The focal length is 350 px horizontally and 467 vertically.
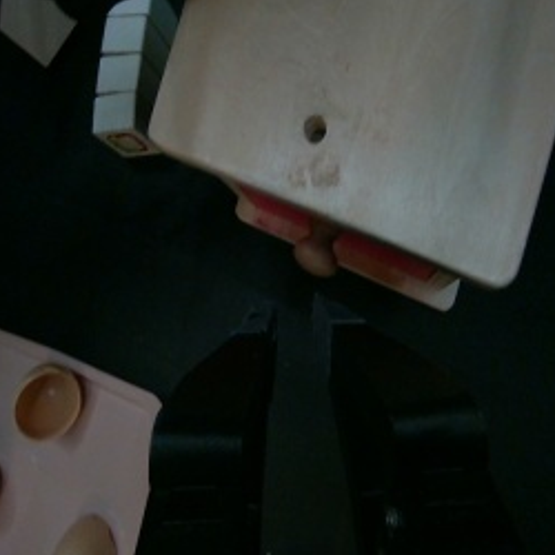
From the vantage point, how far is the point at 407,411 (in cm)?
7.3

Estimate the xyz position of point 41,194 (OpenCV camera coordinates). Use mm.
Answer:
(-202, -53, 295)

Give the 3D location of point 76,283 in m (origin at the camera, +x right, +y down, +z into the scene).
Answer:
(-0.158, 0.003, 0.273)

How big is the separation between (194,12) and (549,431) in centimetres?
23.0

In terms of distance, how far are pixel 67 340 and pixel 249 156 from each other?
20.7 centimetres

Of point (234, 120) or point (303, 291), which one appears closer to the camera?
point (234, 120)

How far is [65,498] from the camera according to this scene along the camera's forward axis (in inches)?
9.84

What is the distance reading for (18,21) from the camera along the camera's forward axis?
10.23 inches

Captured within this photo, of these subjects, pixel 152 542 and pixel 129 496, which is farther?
pixel 129 496

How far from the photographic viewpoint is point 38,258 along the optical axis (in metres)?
0.287

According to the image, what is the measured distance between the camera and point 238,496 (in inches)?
2.78

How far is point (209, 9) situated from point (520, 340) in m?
0.198

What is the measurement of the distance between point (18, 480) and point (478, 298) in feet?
1.100

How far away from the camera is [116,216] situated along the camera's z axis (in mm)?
268

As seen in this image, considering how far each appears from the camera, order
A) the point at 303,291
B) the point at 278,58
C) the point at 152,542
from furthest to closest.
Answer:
1. the point at 303,291
2. the point at 278,58
3. the point at 152,542

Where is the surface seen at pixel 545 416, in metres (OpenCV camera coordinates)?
(0.136, 0.053, 0.176)

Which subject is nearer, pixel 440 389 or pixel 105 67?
pixel 440 389

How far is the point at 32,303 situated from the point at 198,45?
230 millimetres

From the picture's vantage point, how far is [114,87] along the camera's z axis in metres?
0.233

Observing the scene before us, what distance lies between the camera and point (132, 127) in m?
0.227

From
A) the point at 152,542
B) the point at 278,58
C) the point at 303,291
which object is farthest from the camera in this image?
the point at 303,291

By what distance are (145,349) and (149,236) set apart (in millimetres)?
62

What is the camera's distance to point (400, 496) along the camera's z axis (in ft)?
0.229
